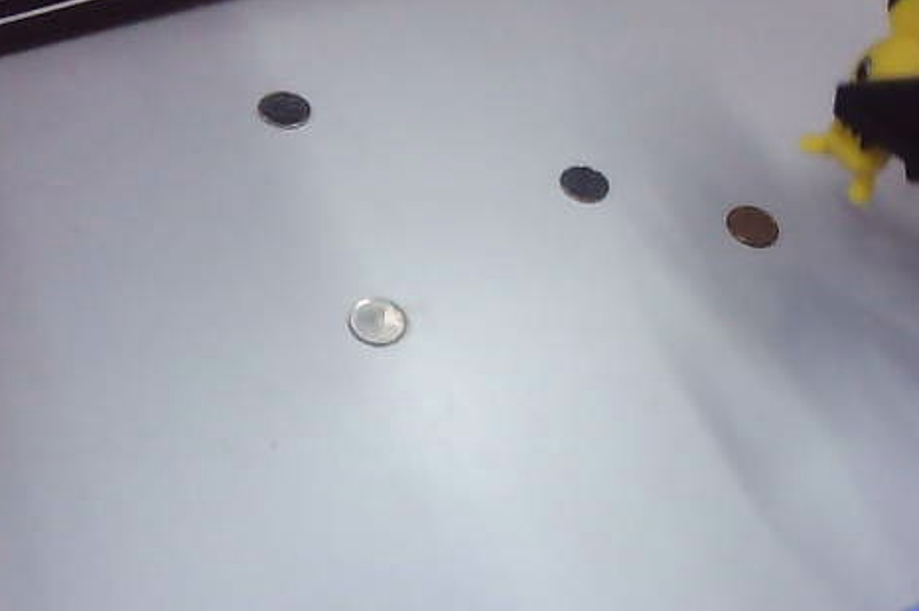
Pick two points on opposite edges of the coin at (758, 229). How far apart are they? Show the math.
True span ≈ 2.1 cm
Edges: (726, 213), (777, 239)
Span in pixels = √((777 − 726)² + (239 − 213)²) = 57 px
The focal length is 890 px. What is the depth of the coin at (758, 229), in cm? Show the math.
Depth = focal length × true span ÷ span in pixels = 890 × 2.1 ÷ 57 = 32.8 cm
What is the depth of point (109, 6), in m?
0.329
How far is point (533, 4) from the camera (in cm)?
38.8
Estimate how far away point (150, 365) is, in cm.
26.8
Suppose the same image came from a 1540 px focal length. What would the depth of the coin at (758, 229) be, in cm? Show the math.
Depth = focal length × true span ÷ span in pixels = 1540 × 2.1 ÷ 57 = 56.7 cm
